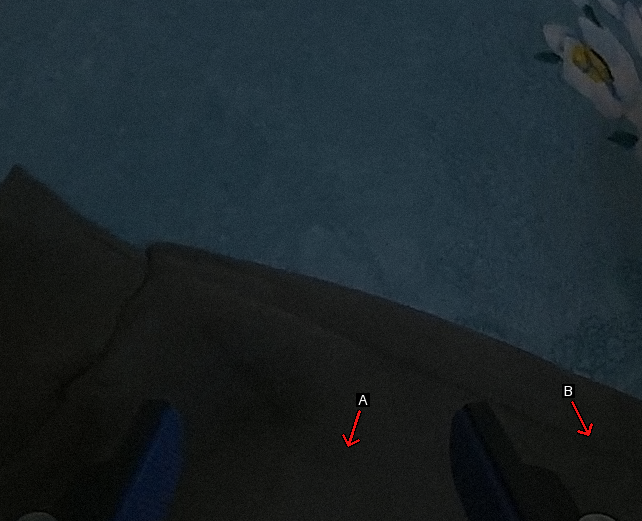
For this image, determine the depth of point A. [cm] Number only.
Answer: 19.8
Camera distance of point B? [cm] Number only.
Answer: 21.8
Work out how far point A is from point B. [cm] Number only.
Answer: 10.2
